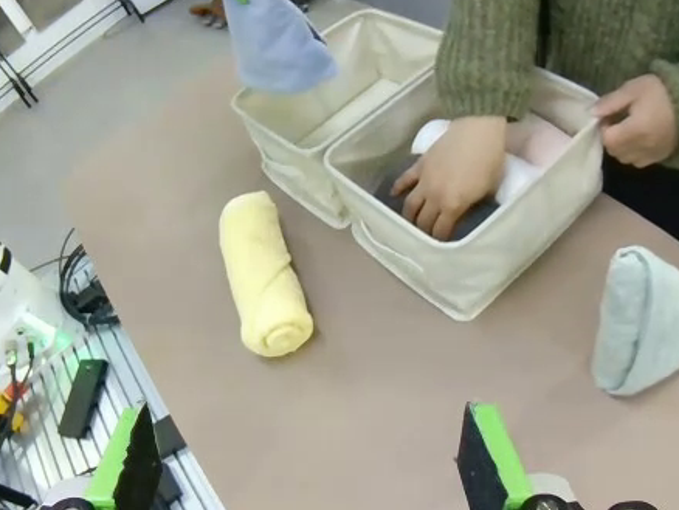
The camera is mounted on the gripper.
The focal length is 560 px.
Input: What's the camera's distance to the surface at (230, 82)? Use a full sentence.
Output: By my estimate, the surface at (230, 82) is 43.2 in from the camera.
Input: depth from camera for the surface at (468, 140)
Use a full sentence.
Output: The distance between the camera and the surface at (468, 140) comes out to 23.0 in.
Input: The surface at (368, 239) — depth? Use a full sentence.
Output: The surface at (368, 239) has a depth from the camera of 27.9 in.
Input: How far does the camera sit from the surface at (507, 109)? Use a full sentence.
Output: From where the picture was taken, the surface at (507, 109) is about 22.6 in away.
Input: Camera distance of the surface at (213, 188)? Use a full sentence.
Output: The estimated depth of the surface at (213, 188) from the camera is 35.8 in.
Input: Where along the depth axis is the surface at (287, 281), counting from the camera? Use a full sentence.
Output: From the lens, the surface at (287, 281) is about 26.3 in away.
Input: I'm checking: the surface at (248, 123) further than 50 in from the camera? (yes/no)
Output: no
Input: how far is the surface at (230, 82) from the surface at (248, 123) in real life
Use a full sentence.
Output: The surface at (248, 123) and the surface at (230, 82) sit about 15.1 in from each other.
